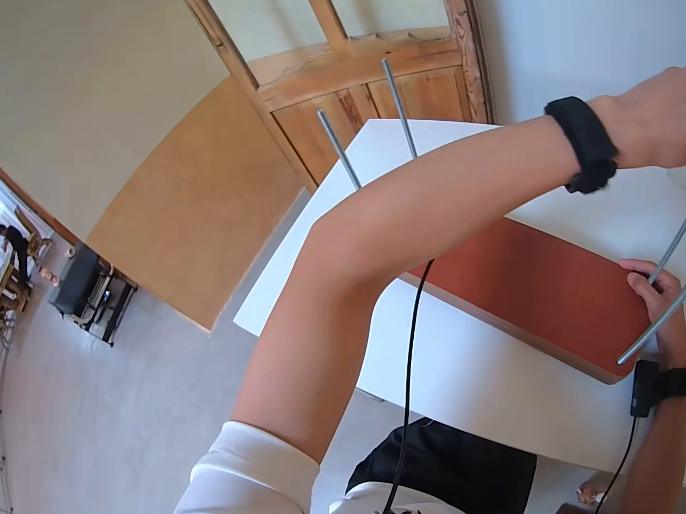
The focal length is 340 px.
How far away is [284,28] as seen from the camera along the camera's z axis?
3.791 feet

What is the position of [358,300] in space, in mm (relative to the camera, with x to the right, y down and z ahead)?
(10, 28, 215)

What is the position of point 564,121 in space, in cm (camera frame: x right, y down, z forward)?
(13.1, -8.4, 15.7)

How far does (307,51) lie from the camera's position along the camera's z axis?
1.247 meters

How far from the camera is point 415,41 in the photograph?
0.852 metres

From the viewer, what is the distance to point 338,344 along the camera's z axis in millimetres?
198

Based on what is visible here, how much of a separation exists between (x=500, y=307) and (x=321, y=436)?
0.293 metres

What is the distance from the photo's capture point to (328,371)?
0.626 feet

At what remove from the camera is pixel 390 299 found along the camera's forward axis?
466 mm

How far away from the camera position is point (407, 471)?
0.497 metres

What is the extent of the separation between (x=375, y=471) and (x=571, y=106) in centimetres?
61.7

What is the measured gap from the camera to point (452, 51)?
0.843 metres

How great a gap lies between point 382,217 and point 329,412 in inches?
5.01

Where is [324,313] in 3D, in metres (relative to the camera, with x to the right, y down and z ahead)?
(-0.011, 0.034, 0.201)

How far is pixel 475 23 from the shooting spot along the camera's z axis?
0.797 m
